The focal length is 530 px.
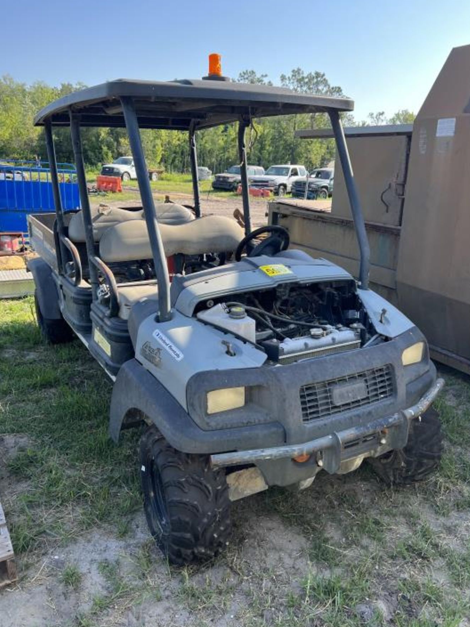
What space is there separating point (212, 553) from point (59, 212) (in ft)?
9.54

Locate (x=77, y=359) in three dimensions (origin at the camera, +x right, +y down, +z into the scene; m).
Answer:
(-1.46, 0.43, 4.86)

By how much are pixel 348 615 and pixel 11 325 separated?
4.62 meters

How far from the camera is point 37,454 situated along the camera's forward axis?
11.0 feet

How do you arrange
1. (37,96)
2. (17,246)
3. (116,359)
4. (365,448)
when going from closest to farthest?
(365,448) < (116,359) < (17,246) < (37,96)

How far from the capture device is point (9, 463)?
3.29 m

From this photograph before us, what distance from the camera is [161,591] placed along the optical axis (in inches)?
93.5

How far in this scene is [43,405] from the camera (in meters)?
4.02

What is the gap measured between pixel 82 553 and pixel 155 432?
2.32 ft

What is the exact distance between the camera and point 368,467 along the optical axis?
3304mm

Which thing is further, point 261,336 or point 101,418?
point 101,418

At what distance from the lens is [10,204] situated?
10.5 meters

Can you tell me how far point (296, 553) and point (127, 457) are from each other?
1.25 m

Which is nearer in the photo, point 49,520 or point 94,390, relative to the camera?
point 49,520

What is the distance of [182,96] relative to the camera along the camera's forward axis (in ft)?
8.34

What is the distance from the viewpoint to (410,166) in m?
4.73

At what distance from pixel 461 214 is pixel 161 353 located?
9.77 ft

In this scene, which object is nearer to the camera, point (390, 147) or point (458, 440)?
point (458, 440)

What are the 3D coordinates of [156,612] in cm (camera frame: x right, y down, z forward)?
(-34, 129, 227)

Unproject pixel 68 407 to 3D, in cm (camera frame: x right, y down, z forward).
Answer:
(-124, 70, 391)

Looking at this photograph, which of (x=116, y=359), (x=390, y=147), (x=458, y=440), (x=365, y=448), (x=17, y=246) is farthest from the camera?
(x=17, y=246)

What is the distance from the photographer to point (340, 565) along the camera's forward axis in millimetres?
2543

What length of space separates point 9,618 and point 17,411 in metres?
1.90
